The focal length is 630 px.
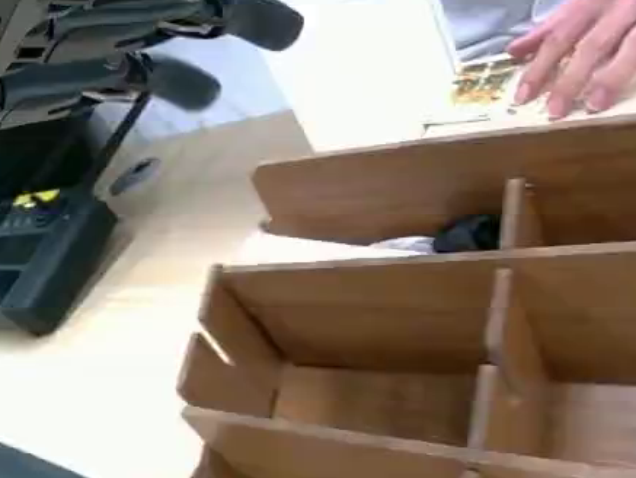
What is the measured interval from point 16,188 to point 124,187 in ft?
0.37

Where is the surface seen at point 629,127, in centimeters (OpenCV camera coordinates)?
(7.5, -2.7, 15.8)

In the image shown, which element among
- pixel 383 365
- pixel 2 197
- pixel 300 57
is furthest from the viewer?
pixel 2 197

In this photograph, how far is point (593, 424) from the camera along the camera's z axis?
0.18 m

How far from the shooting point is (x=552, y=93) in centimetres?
43.1

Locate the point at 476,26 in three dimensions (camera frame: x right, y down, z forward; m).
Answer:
(0.204, -0.274, 0.845)

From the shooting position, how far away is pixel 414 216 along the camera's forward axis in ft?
0.68

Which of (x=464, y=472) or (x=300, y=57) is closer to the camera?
(x=464, y=472)

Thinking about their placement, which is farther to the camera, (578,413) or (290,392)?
(290,392)

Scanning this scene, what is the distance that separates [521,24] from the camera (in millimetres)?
827

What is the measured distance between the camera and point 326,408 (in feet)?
0.78

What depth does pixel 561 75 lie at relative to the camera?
0.44m

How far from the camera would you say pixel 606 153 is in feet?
0.54

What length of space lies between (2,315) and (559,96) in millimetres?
445

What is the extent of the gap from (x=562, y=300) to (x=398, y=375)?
0.07 metres

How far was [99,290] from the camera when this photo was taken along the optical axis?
527mm

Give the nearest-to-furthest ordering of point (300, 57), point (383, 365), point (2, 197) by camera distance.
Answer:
point (383, 365)
point (300, 57)
point (2, 197)

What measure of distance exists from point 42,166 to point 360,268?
0.58m

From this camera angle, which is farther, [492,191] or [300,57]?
[300,57]

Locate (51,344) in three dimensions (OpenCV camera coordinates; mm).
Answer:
(-214, 85, 494)

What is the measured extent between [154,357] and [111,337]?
64 millimetres

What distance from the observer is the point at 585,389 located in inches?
7.30

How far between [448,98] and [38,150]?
0.45 m
